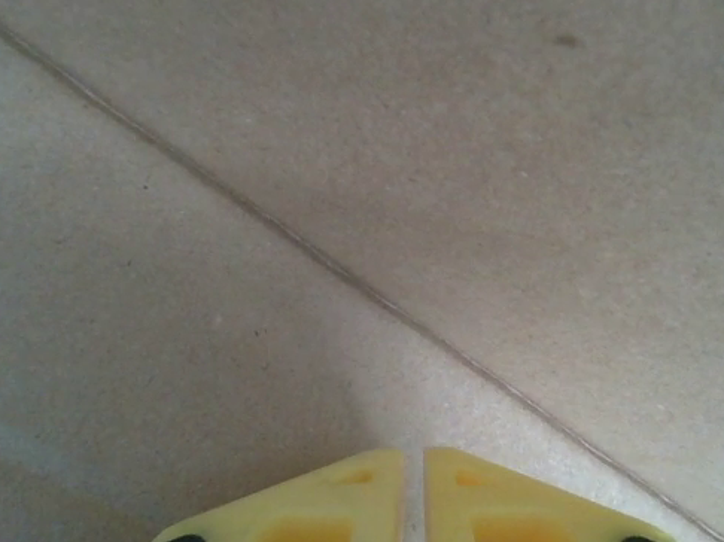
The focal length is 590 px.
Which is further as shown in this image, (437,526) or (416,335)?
(416,335)

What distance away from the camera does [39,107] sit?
0.090m

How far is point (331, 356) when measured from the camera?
3.98 inches

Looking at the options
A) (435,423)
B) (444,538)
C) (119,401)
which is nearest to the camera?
(444,538)

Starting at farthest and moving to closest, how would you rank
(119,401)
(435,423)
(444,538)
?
(435,423) → (119,401) → (444,538)

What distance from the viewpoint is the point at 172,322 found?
90 mm

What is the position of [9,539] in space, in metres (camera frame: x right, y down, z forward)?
(-0.044, 0.034, 0.077)

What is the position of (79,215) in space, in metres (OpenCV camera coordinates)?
(-0.041, -0.008, 0.088)

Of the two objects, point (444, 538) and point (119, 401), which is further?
point (119, 401)

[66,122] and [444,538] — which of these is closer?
[444,538]

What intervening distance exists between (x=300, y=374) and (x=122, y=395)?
0.089 ft

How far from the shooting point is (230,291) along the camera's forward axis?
9.6 centimetres

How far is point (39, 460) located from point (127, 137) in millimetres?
48

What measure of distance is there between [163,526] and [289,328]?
0.034m

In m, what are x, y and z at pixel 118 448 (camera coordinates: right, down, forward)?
(-0.033, 0.024, 0.082)

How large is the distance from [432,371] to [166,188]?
5.6 cm

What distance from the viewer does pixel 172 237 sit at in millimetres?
93

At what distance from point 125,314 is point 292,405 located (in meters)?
0.029

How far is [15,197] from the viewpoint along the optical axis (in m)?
0.085

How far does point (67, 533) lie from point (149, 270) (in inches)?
1.45

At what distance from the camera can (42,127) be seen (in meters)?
0.089

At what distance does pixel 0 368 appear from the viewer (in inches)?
3.21

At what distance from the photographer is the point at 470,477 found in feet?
0.255
